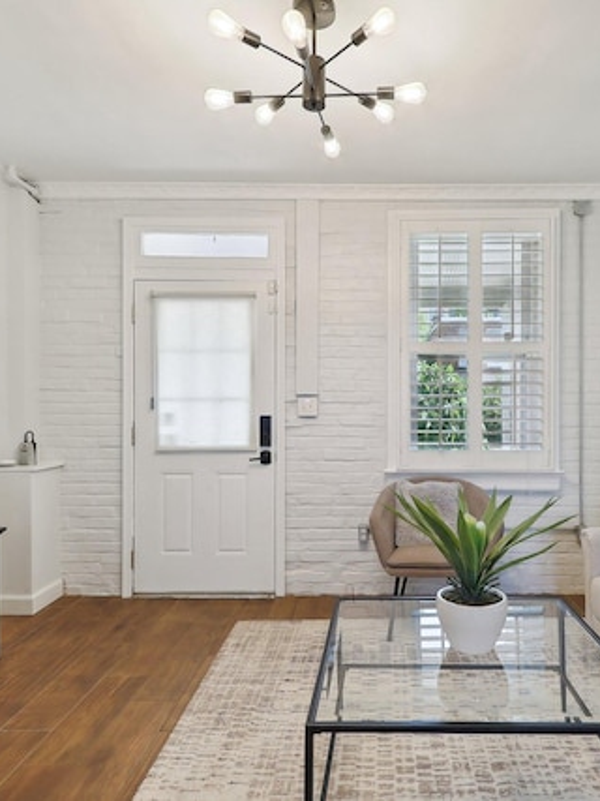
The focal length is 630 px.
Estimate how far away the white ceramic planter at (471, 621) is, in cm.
203.3
